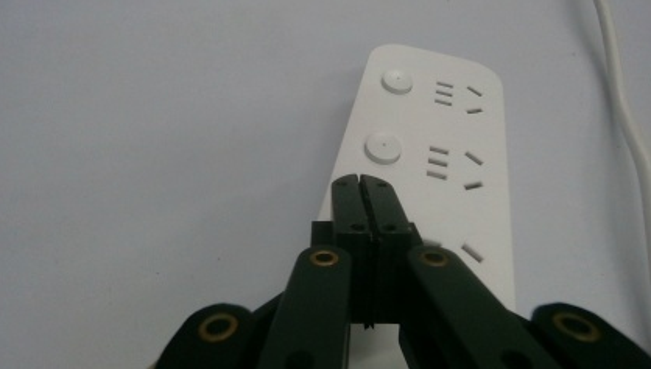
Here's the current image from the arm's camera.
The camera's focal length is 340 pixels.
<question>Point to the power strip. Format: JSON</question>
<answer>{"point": [449, 145]}</answer>
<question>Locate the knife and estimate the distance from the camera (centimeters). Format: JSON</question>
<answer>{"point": null, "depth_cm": null}</answer>
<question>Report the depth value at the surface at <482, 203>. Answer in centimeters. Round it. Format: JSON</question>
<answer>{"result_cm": 12}</answer>
